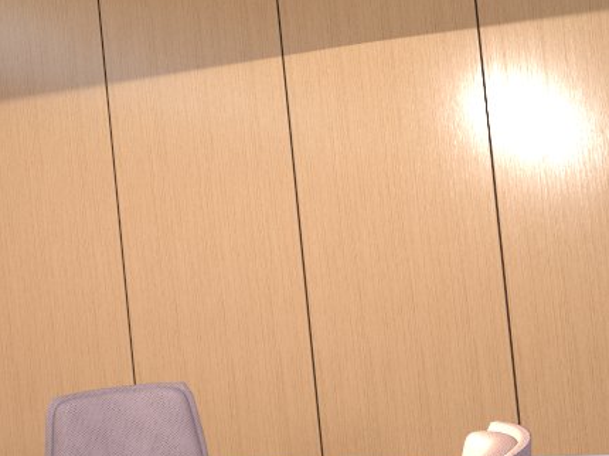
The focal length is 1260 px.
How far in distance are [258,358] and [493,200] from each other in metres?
1.57

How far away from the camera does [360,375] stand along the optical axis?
6826 mm

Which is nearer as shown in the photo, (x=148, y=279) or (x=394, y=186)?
(x=394, y=186)

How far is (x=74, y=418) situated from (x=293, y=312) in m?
2.97

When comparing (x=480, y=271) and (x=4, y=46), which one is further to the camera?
(x=4, y=46)

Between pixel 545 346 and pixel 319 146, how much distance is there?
1.60 meters

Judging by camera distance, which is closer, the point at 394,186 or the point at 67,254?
the point at 394,186

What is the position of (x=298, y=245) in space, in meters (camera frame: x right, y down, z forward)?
(-0.04, 0.10, 6.91)

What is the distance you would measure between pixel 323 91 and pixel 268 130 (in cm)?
38

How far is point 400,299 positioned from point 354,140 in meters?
0.89

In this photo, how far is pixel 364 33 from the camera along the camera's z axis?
6.77 m

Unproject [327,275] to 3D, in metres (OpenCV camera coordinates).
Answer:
(0.13, 0.26, 6.87)

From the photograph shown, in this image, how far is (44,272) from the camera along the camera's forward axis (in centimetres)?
739

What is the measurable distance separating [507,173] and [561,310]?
0.76 m

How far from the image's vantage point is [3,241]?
7466mm

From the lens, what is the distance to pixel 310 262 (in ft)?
22.6

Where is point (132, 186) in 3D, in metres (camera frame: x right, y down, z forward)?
(-0.99, -0.24, 7.21)

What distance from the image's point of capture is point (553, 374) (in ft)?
21.4

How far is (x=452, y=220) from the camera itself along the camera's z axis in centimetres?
665

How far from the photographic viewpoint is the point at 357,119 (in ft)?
22.3

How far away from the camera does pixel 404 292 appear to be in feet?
22.1
